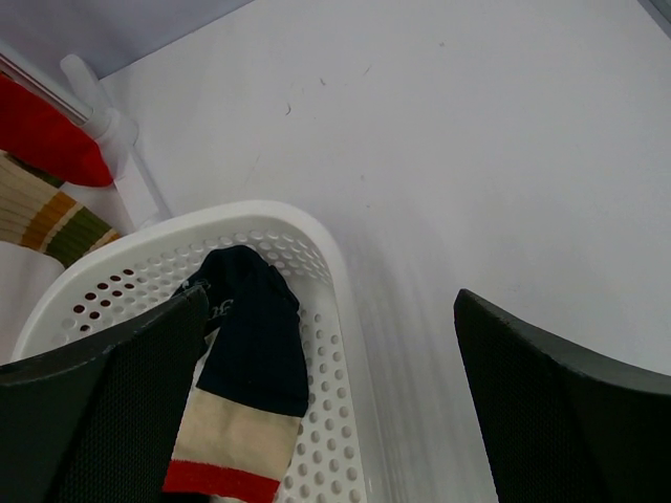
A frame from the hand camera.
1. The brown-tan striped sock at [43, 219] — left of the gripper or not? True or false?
True.
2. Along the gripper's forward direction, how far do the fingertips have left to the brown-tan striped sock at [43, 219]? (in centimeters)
18 cm.
